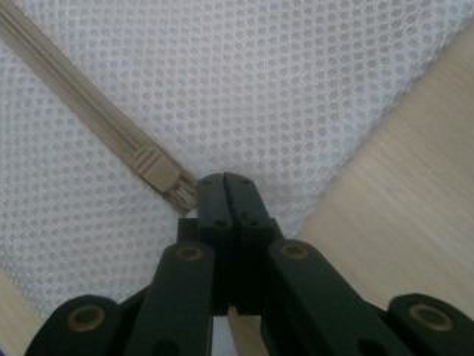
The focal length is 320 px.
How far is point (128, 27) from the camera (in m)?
0.108
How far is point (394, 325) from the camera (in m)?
0.054
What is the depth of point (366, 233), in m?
0.108
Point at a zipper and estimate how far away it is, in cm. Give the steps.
Position in the image: (123, 137)
Edge pixels: (73, 111), (96, 87)
Span in the image = √((96 - 73)² + (111 - 87)²) = 33 px
Physical span ≈ 1.1 cm
Depth = focal length · physical span / span in the image = 320 · 1.1 / 33 = 10.7 cm
